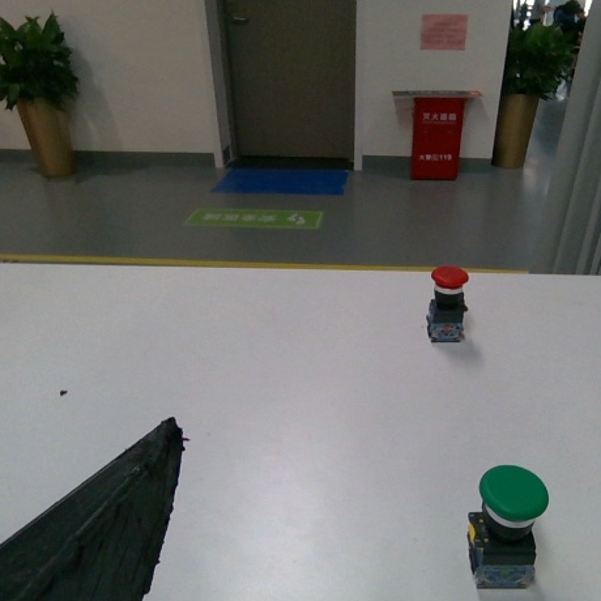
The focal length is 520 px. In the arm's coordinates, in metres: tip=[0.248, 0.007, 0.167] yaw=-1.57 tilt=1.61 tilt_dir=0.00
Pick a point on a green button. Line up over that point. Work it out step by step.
Green button: at (507, 523)
Going straight down, the gripper lands: below the picture
Error right in the picture ≈ 0.074 m
Error up in the picture ≈ 0.122 m
Picture right, in the arm's axes = (cos(yaw), sin(yaw)) = (cos(-1.57), sin(-1.57)) = (0.001, -1.000)
Picture up, in the arm's axes = (-sin(yaw), cos(yaw)) = (1.000, 0.001)
Move = error right · picture right + error up · picture up = 0.074 · (0.001, -1.000) + 0.122 · (1.000, 0.001) = (0.122, -0.074) m
New position = tip + move = (0.248, 0.007) + (0.122, -0.074) = (0.370, -0.067) m
Length of the move = √(0.122² + (-0.074)²) = 0.143 m
Already lined up (within 0.02 m)? 0.143 ≥ 0.02, so no
